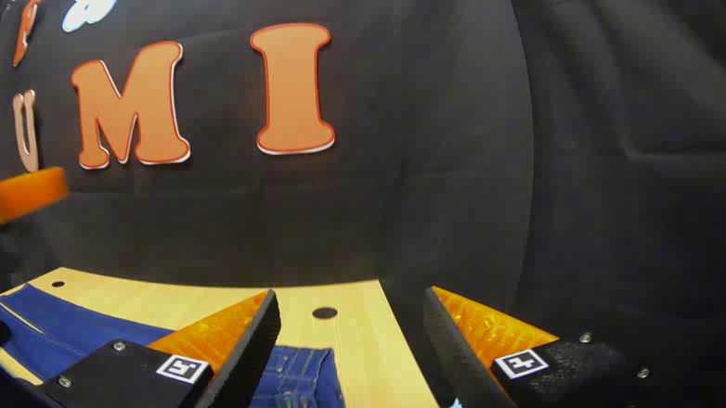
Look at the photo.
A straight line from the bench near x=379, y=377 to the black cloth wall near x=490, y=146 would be 19 in long.
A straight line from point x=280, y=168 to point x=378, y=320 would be 15 in long.
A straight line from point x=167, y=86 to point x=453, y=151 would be 23 in long.
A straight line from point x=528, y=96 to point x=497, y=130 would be 4 in long.
